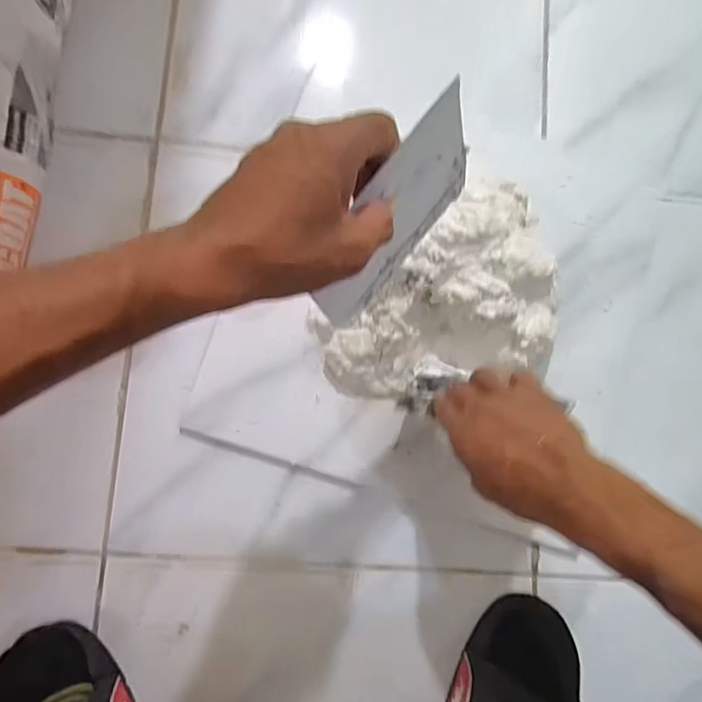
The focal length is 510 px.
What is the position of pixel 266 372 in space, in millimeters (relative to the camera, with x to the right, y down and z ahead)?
(-81, 21, 487)

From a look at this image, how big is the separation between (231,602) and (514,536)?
27.2cm

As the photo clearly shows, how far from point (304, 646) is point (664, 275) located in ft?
1.697

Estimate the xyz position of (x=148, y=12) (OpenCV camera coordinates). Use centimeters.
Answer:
(-23.8, -39.8, 59.7)

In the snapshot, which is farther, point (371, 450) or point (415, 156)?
point (371, 450)

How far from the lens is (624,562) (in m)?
0.283

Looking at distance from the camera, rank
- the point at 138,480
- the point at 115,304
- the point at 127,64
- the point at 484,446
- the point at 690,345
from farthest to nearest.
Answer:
the point at 127,64
the point at 690,345
the point at 138,480
the point at 484,446
the point at 115,304

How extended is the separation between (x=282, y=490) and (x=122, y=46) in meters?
0.548

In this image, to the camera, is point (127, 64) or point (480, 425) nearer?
point (480, 425)

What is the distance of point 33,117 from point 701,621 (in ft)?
1.965

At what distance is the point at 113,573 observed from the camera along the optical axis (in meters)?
0.457

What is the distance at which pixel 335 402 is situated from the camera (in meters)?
0.487

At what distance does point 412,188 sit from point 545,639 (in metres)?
0.407

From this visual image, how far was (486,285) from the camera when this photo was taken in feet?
1.473

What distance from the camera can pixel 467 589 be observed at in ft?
1.572

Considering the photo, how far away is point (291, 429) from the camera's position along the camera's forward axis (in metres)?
0.483

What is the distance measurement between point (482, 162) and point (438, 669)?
0.499 m

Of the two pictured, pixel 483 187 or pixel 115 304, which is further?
pixel 483 187

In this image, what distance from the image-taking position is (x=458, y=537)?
0.482 metres

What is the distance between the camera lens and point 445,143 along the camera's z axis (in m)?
0.318

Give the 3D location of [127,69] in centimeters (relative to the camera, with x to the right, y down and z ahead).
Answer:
(-27.0, -34.0, 61.4)

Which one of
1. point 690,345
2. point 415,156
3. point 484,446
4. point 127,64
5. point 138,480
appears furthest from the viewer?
point 127,64

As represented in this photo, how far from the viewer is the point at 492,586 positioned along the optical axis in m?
0.483
